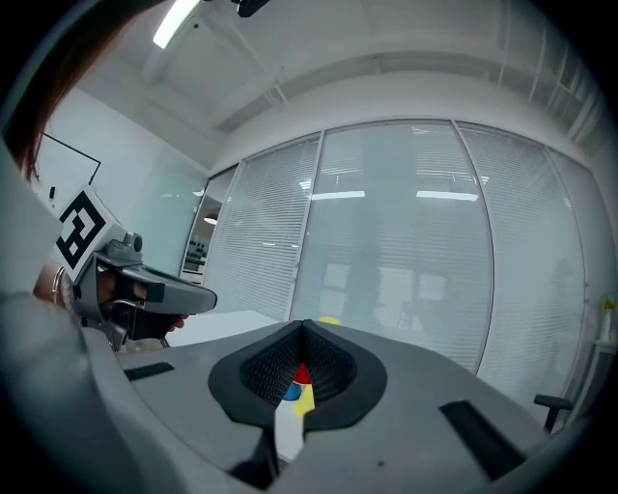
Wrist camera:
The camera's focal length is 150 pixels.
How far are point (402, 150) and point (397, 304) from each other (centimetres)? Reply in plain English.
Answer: I get 94.7 cm.
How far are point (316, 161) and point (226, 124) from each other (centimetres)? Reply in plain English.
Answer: I get 228.2 cm.
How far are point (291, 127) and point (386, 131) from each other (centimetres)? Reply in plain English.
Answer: I get 100.2 cm.
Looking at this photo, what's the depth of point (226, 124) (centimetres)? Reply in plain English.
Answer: The depth is 193.5 cm.
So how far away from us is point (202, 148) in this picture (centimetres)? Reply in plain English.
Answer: Somewhere near 181.4 cm.
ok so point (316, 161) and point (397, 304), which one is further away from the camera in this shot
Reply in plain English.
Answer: Farther: point (316, 161)
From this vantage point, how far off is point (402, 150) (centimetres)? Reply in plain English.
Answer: It's roughly 75.7 cm from the lens.
